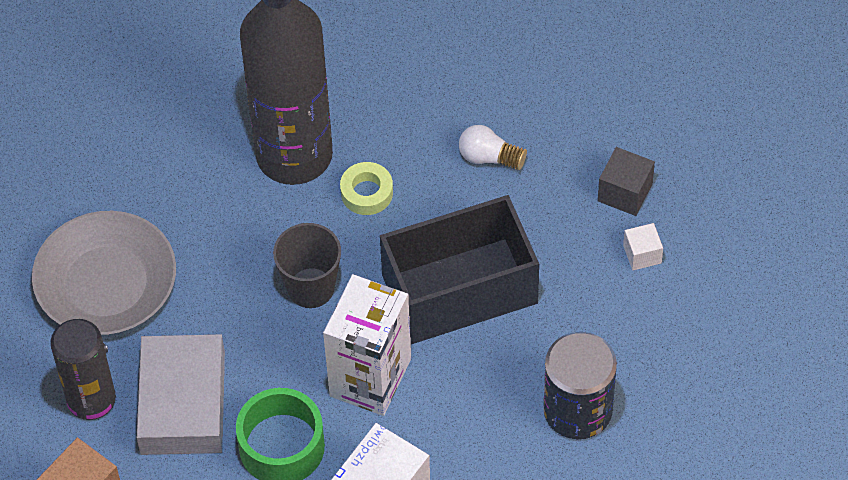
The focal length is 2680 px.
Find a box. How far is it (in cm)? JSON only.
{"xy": [181, 394], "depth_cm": 283.6}
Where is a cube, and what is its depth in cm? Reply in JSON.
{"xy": [643, 246], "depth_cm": 292.9}
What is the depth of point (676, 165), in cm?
302.3
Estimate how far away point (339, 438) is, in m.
2.852
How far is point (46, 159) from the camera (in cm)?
304.3
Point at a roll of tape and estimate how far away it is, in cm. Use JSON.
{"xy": [276, 407], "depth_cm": 285.2}
